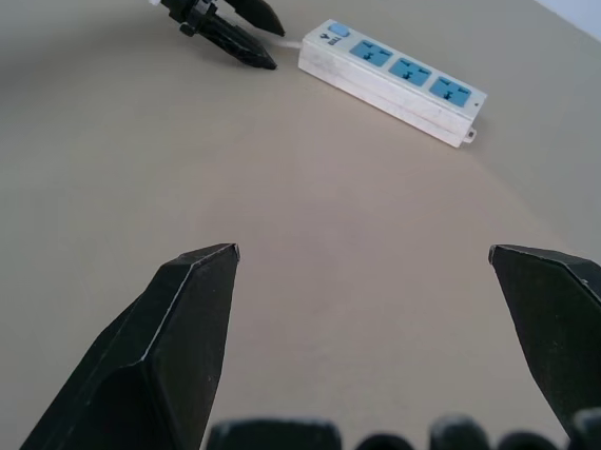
Query: If you measured the power strip with a tape, what would you get along its longest side? In mm, please.
Result: roughly 165 millimeters
Query: Give me the range from the camera to the power strip. In mm, please.
Result: roughly 357 millimeters
